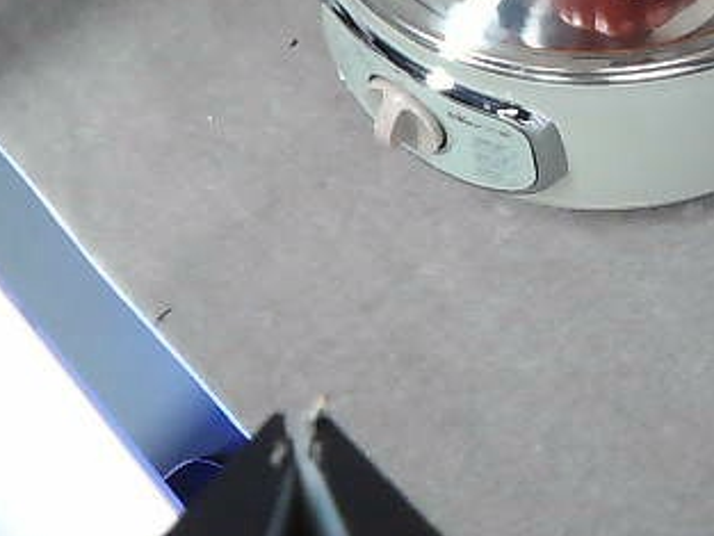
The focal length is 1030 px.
Taking depth into account, the spot at x=603, y=486 and the spot at x=331, y=268 are 15.5 cm apart.
Seen from the camera, the spot at x=648, y=215 lies at a depth of 46.8 cm.
From where the picture was taken, the spot at x=140, y=473 is about 46.6 cm away.
The spot at x=372, y=343 lies at roughly 47.5 cm from the camera.
